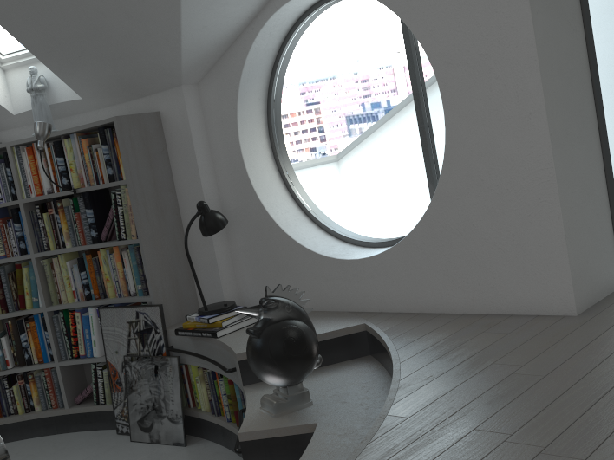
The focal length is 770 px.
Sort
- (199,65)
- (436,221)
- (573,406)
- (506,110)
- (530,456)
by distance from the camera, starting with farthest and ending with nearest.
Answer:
(199,65)
(436,221)
(506,110)
(573,406)
(530,456)

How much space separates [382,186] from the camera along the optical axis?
24.2 m

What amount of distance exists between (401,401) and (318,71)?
1264 inches

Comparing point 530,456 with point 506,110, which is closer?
point 530,456

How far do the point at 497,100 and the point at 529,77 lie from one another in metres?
0.18

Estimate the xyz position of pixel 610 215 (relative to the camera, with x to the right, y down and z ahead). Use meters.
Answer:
(1.49, -0.07, 3.79)

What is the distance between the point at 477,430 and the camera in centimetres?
239

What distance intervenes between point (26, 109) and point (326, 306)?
255cm

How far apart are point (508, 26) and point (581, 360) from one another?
1.48m

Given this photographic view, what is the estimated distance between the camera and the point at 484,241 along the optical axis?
3691 millimetres

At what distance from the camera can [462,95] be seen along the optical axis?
11.8 ft

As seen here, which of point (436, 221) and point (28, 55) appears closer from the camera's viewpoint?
point (436, 221)

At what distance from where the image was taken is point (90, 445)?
501 cm

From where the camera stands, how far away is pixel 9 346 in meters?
5.38

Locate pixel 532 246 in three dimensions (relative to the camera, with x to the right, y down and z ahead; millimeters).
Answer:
(1030, 75, 3526)

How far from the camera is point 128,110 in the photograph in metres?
5.13

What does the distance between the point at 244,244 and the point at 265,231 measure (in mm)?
230

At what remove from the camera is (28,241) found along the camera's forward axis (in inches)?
205

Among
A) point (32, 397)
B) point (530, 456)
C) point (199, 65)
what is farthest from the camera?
point (32, 397)

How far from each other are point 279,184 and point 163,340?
4.00 ft

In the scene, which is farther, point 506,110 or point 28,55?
point 28,55

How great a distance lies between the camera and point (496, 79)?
3478 mm

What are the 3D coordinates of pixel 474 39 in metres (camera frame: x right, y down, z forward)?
(0.76, -0.87, 3.51)
